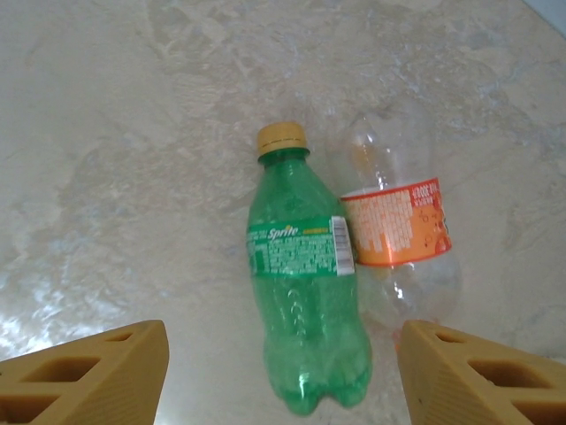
What's the camera depth reading for pixel (123,102)? (in inches) Number only. 8.8
How far does pixel (218,57) sit from pixel (72,291)? (in inches) Number only. 7.1
Give me the depth of pixel (100,264). (in inches) Number only. 8.8
Determine the distance from pixel (100,264) to pixel (350,21). (in inches) Number only. 9.2
please estimate depth for pixel (350,21)
(in inches) Number only. 9.4
Quick one: depth of pixel (218,57)? (in inches) Number only. 9.1
What's the depth of pixel (393,97) in this frame? (in inches) Number only. 9.6
